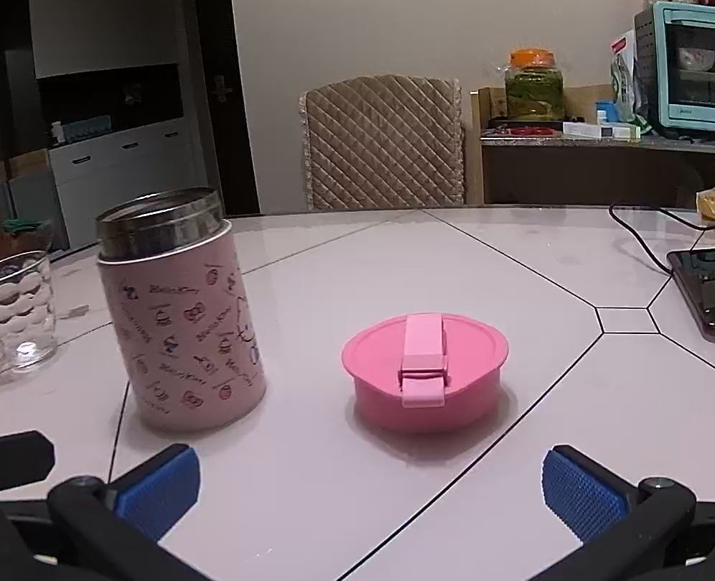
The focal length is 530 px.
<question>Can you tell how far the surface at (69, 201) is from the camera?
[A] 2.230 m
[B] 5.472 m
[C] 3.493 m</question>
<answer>[A]</answer>
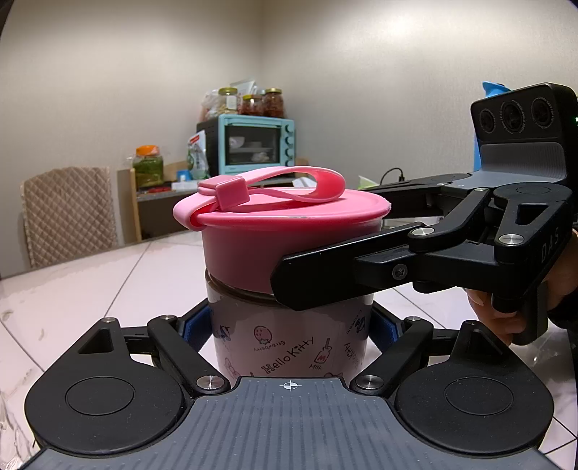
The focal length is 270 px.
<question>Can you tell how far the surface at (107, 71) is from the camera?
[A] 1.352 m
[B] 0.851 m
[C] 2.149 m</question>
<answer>[B]</answer>
